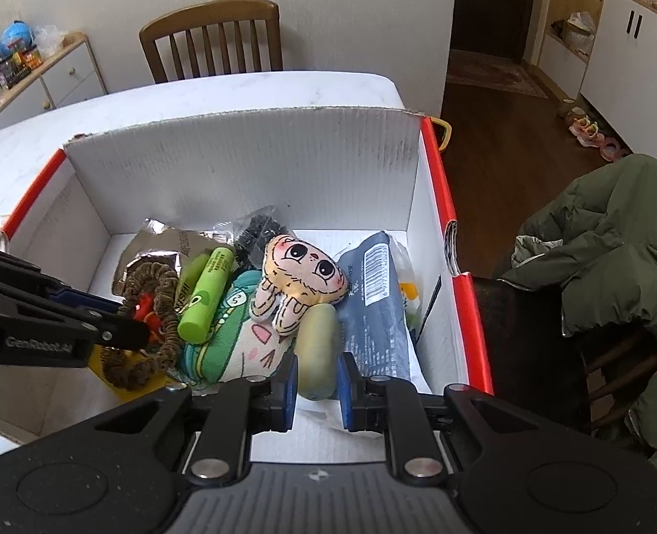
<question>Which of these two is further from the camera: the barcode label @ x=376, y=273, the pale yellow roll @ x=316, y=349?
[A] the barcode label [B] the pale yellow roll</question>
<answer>A</answer>
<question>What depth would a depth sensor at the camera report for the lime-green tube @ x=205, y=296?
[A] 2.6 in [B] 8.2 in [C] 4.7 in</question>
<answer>B</answer>
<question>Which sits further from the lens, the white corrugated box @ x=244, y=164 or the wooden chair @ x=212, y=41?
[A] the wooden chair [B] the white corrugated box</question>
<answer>A</answer>
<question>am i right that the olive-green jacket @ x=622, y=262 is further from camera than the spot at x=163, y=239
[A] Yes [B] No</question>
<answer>A</answer>
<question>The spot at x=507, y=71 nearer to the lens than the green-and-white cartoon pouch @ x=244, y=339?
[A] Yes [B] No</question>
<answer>B</answer>
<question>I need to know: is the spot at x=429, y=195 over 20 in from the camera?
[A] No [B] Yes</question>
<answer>A</answer>
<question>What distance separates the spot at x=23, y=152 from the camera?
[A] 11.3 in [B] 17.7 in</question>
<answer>B</answer>
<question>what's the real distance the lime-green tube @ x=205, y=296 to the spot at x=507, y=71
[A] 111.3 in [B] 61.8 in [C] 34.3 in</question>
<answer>A</answer>
